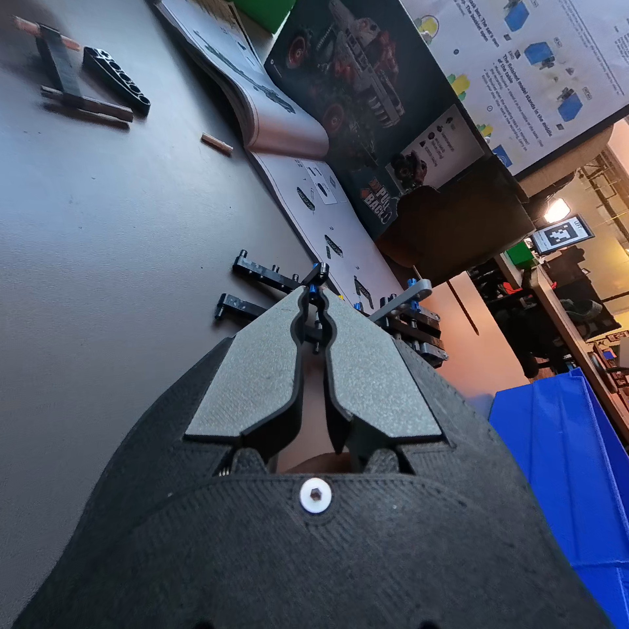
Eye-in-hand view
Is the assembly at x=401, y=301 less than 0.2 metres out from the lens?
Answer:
Yep
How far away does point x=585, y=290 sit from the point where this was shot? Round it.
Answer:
1.94 metres
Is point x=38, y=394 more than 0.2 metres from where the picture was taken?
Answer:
Nope
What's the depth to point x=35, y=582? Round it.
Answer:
0.08 metres
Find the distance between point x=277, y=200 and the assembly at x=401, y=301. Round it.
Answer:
0.15 metres
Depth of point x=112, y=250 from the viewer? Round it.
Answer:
0.13 metres
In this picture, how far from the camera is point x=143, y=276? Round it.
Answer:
0.14 metres
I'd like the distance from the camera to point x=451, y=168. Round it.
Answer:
0.26 metres
